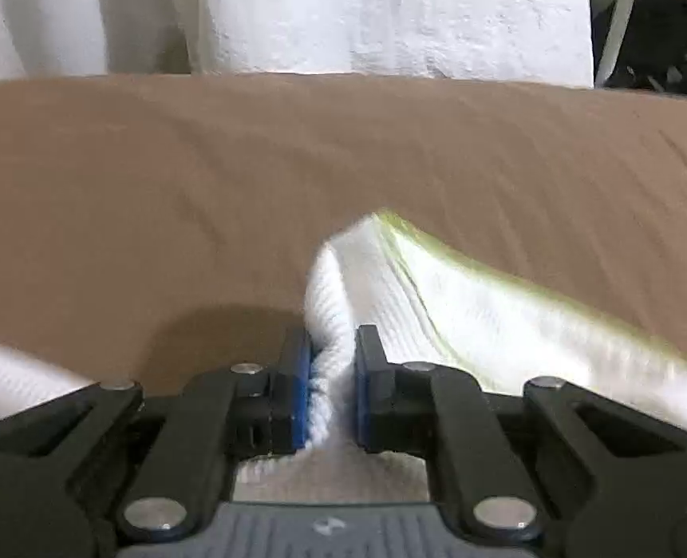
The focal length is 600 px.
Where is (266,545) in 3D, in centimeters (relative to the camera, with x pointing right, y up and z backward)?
(-0.8, -3.1, -6.3)

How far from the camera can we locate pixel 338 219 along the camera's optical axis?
331 mm

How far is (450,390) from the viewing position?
0.102 m

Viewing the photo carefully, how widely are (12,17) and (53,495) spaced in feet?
2.132

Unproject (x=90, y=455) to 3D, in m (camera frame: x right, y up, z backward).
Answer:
(-0.035, -0.025, -0.076)

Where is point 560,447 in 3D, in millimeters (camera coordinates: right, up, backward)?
(33, -26, -83)

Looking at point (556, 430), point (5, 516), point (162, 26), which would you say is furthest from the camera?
point (162, 26)

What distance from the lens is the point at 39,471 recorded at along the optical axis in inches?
2.73

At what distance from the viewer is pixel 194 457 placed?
0.259ft

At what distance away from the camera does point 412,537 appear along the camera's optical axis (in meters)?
0.065

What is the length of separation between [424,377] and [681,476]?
52mm

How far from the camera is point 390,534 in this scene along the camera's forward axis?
0.214 ft

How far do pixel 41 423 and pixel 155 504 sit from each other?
1.18 inches

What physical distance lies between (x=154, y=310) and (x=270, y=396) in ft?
0.586

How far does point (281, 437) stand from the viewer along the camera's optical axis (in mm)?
107

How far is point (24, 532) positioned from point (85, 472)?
16 mm

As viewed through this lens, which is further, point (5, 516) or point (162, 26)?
point (162, 26)

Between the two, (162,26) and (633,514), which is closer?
(633,514)

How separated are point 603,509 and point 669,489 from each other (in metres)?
0.011

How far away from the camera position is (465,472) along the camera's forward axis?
0.075 meters

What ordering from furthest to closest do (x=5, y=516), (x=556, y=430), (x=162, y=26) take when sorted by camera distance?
(x=162, y=26)
(x=556, y=430)
(x=5, y=516)

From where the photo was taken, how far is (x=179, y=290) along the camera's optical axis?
0.925ft
